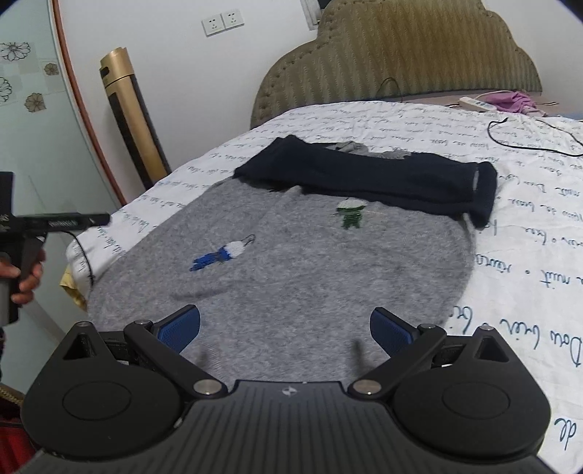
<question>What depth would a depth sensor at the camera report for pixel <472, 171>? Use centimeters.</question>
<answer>approx. 27.2 centimetres</answer>
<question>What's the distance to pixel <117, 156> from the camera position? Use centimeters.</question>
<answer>approx. 107.9 centimetres</answer>
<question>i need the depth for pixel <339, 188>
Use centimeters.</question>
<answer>approx. 33.4 centimetres</answer>
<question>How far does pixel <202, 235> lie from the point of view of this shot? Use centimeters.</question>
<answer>approx. 33.6 centimetres</answer>
